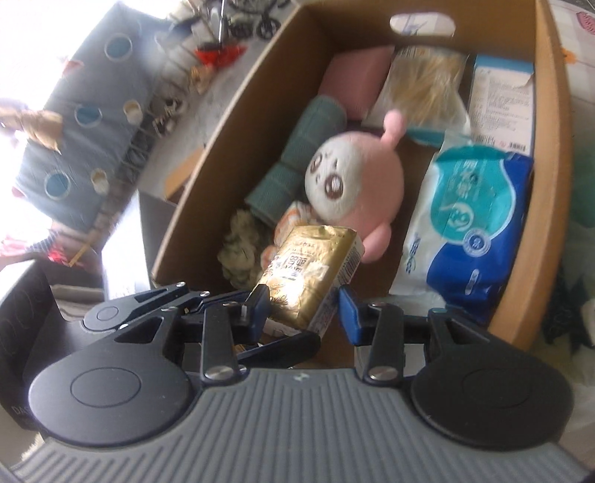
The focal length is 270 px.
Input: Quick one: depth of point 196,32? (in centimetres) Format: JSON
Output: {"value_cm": 145.1}
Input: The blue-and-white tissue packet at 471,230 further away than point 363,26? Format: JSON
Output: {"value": false}
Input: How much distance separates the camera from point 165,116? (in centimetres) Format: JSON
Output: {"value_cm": 182.0}
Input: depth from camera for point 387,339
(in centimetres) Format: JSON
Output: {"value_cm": 6.9}
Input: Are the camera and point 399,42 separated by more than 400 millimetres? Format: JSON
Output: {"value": false}
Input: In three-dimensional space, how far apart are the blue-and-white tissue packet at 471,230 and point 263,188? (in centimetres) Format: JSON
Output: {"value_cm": 19.8}
